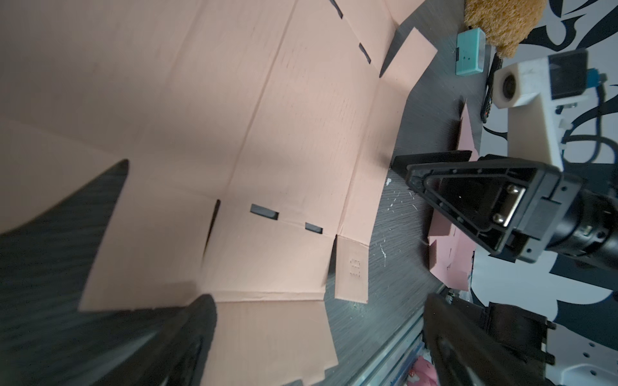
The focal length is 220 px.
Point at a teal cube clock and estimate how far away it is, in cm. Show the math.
Location: (471, 39)
Edge pixels: (456, 51), (484, 52)
Apparent size = √((484 − 456)² + (52 − 51)²) = 28 px
True size ≈ 4.6 cm
Distance = focal length × true size ÷ apparent size = 220 × 4.6 ÷ 28 = 36.1 cm
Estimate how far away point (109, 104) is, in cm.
8.0
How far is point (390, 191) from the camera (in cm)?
24.4
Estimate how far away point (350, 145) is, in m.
0.181
